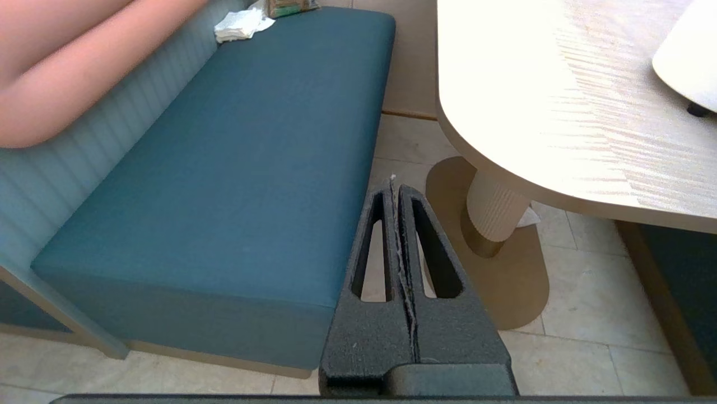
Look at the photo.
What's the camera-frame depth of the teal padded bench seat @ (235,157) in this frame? About 78.1 centimeters.
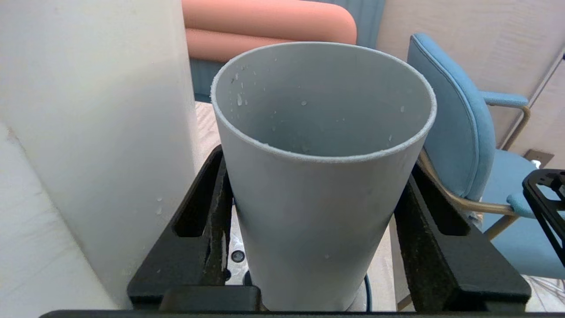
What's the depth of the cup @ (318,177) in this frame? About 7.6 centimeters.
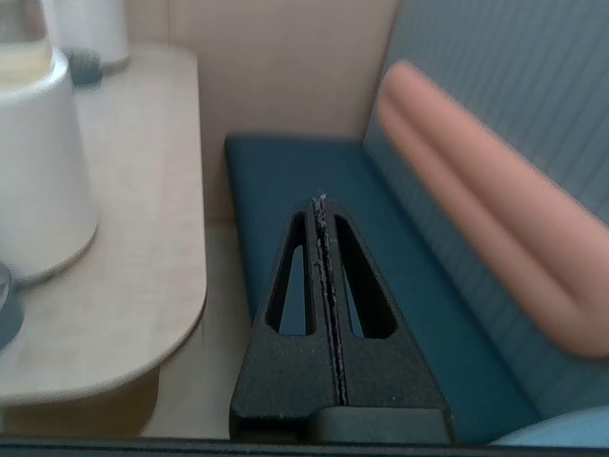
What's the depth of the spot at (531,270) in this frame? About 77.2 centimeters.
